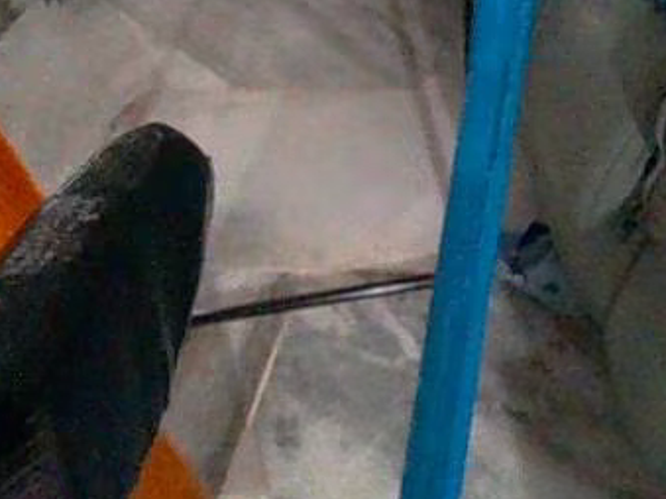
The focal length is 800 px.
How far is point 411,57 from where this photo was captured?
114.1 centimetres

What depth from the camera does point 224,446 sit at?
0.874 meters

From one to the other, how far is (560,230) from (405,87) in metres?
0.423

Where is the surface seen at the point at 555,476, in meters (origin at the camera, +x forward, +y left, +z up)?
(0.833, -0.230, -0.233)

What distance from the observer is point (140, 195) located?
0.082 meters

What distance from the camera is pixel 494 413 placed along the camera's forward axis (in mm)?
874

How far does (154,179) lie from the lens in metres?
0.086

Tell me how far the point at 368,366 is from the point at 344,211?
206mm

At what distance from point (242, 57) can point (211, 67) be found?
0.047 metres

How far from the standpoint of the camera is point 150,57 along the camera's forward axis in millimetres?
1176

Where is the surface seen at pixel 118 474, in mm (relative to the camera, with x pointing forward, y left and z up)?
(77, 19, -20)

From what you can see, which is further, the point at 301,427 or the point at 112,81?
the point at 112,81

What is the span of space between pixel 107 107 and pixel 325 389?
0.523 metres

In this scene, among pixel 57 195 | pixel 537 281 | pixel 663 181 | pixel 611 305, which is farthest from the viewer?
pixel 537 281

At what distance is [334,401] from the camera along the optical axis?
890 millimetres

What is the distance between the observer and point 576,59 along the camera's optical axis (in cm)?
61.0

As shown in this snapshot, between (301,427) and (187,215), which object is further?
(301,427)

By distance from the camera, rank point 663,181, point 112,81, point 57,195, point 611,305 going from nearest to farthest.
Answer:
1. point 57,195
2. point 663,181
3. point 611,305
4. point 112,81

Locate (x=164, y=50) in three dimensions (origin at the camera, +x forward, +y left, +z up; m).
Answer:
(1.181, 0.247, 0.294)

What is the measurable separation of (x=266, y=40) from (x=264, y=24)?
1.33 inches

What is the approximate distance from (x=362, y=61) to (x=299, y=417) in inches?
20.67

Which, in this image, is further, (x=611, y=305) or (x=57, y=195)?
(x=611, y=305)

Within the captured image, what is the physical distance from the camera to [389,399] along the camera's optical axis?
88.7 centimetres
